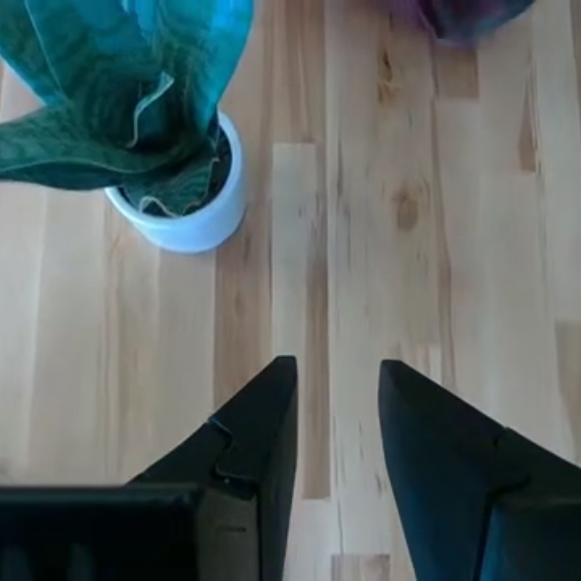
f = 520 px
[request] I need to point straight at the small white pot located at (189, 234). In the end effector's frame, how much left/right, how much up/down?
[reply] left by 9.3 cm / down by 3.2 cm
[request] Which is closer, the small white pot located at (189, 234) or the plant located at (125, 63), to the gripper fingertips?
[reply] plant
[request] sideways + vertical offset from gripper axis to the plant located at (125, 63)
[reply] left by 10.0 cm / up by 7.6 cm
